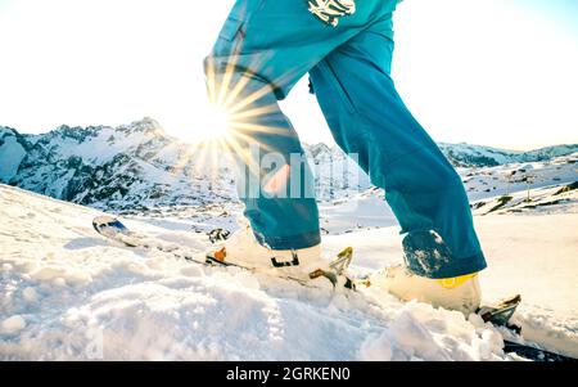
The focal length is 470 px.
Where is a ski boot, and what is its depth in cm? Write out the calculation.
Pixel: (270, 257)
Endpoints: (212, 246), (339, 273)
Size in pixels = √((339 − 212)² + (273 − 246)²) = 130 px
Actual size ≈ 34.9 cm
Depth = focal length × actual size / size in pixels = 470 × 34.9 / 130 = 126.2 cm
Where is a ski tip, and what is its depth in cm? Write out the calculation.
Pixel: (107, 224)
Endpoints: (93, 223), (126, 228)
Size in pixels = √((126 − 93)² + (228 − 223)²) = 33 px
Actual size ≈ 12.7 cm
Depth = focal length × actual size / size in pixels = 470 × 12.7 / 33 = 180.9 cm
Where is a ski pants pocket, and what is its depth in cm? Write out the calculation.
Pixel: (337, 86)
Endpoints: (321, 62), (353, 113)
Size in pixels = √((353 − 321)² + (113 − 62)²) = 60 px
Actual size ≈ 15.7 cm
Depth = focal length × actual size / size in pixels = 470 × 15.7 / 60 = 123.0 cm
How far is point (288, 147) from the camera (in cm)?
116.1
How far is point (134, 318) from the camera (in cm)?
75.3
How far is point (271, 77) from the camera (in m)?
1.131
